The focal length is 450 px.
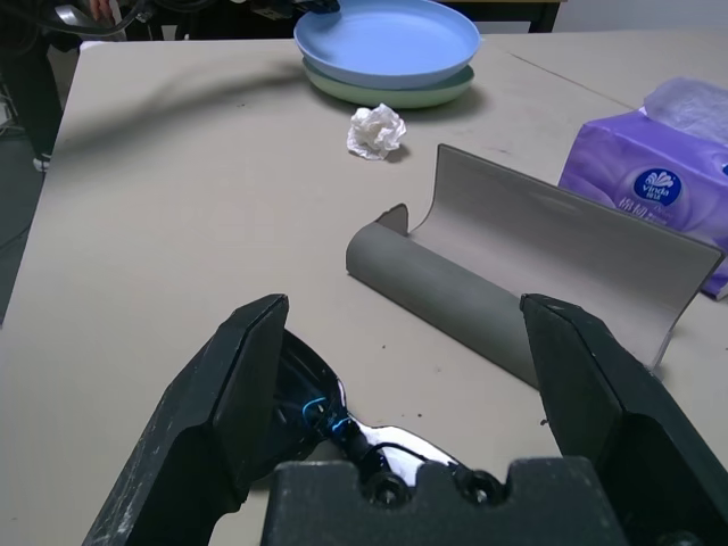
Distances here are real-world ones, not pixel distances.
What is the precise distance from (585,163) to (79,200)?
1.093 feet

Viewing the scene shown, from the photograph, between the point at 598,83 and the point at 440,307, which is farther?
the point at 598,83

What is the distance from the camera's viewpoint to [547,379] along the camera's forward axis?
0.107 metres

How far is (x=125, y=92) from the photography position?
444 millimetres

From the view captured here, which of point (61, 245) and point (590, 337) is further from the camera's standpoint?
point (61, 245)

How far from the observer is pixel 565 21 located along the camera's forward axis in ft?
5.325

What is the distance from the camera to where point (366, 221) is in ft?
0.968

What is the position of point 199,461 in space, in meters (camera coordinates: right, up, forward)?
(-0.028, -0.033, 0.079)

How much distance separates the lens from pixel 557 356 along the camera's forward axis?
4.06 inches

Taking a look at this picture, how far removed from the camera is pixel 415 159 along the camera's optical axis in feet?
1.222

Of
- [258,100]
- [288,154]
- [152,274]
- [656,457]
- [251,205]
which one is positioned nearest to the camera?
[656,457]

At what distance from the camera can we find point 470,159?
256 millimetres

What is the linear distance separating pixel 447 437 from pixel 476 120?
36.7cm

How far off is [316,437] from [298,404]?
1.4 cm

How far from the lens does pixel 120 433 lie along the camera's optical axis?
0.169 meters

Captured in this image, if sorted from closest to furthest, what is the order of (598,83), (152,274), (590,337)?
(590,337) → (152,274) → (598,83)

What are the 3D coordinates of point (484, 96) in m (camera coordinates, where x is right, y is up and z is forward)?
(0.145, 0.208, 0.521)

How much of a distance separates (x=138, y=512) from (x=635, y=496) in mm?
80

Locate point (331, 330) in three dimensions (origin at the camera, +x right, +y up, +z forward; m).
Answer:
(-0.013, -0.027, 0.218)

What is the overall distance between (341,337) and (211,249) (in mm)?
100

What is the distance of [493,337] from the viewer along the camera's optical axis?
0.202m

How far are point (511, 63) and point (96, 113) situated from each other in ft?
1.797

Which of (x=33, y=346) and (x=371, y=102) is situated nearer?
(x=33, y=346)
